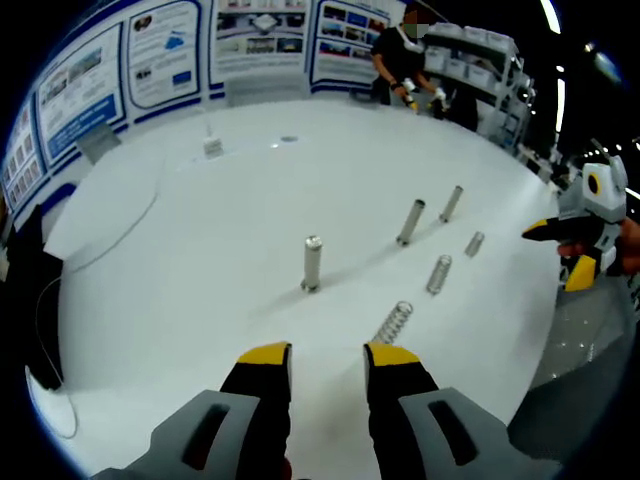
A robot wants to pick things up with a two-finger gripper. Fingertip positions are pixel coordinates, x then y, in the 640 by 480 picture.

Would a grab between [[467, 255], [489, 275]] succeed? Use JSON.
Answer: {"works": false, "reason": "slips"}

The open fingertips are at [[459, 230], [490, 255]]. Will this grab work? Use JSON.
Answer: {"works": true}

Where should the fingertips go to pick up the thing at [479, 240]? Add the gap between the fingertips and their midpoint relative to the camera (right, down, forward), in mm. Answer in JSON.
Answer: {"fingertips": [[463, 237], [484, 254]], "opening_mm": 39, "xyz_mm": [209, 1, 242]}

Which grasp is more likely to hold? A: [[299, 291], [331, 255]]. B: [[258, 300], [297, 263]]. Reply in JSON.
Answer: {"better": "A", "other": "finger_hits_object"}

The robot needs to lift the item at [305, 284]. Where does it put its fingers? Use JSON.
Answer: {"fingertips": [[288, 267], [335, 272]]}

